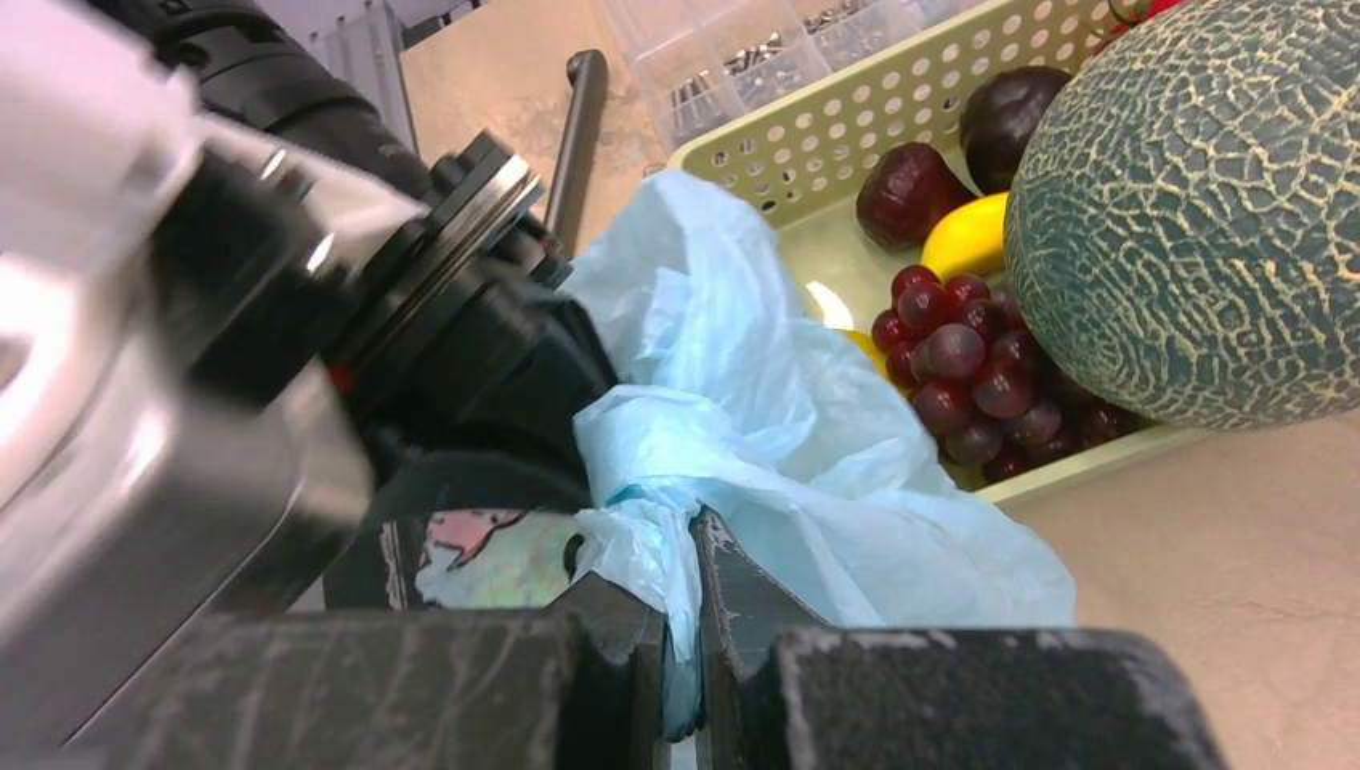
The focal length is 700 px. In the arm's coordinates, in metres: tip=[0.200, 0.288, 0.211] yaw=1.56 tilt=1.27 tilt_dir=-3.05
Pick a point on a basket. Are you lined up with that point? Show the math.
Basket: at (791, 156)
Going straight down, the gripper lands at: (683, 517)
Offset right in the image ≈ 0.014 m
Offset up in the image ≈ 0.223 m
Image right, in the arm's axes = (cos(yaw), sin(yaw)) = (cos(1.56), sin(1.56)) = (0.011, 1.000)
Image up, in the arm's axes = (-sin(yaw), cos(yaw)) = (-1.000, 0.011)
Move = offset right * image right + offset up * image up = 0.014 * (0.011, 1.000) + 0.223 * (-1.000, 0.011) = (-0.223, 0.016) m
Target = tip + move = (0.200, 0.288) + (-0.223, 0.016) = (-0.023, 0.304) m
Length of the move = sqrt((-0.223)^2 + 0.016^2) = 0.224 m
Lined up (within 0.02 m)? 0.224 >= 0.02, so no
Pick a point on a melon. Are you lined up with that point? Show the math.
Melon: at (1182, 212)
Going straight down, the gripper lands at: (683, 517)
Offset right in the image ≈ 0.115 m
Offset up in the image ≈ 0.065 m
Image right, in the arm's axes = (cos(yaw), sin(yaw)) = (cos(1.56), sin(1.56)) = (0.011, 1.000)
Image up, in the arm's axes = (-sin(yaw), cos(yaw)) = (-1.000, 0.011)
Move = offset right * image right + offset up * image up = 0.115 * (0.011, 1.000) + 0.065 * (-1.000, 0.011) = (-0.064, 0.116) m
Target = tip + move = (0.200, 0.288) + (-0.064, 0.116) = (0.136, 0.404) m
Length of the move = sqrt((-0.064)^2 + 0.116^2) = 0.132 m
Lined up (within 0.02 m)? 0.132 >= 0.02, so no
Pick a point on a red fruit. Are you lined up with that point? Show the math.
Red fruit: at (913, 273)
Going straight down, the gripper lands at: (683, 517)
Offset right in the image ≈ 0.062 m
Offset up in the image ≈ 0.134 m
Image right, in the arm's axes = (cos(yaw), sin(yaw)) = (cos(1.56), sin(1.56)) = (0.011, 1.000)
Image up, in the arm's axes = (-sin(yaw), cos(yaw)) = (-1.000, 0.011)
Move = offset right * image right + offset up * image up = 0.062 * (0.011, 1.000) + 0.134 * (-1.000, 0.011) = (-0.133, 0.063) m
Target = tip + move = (0.200, 0.288) + (-0.133, 0.063) = (0.067, 0.351) m
Length of the move = sqrt((-0.133)^2 + 0.063^2) = 0.147 m
Lined up (within 0.02 m)? 0.147 >= 0.02, so no
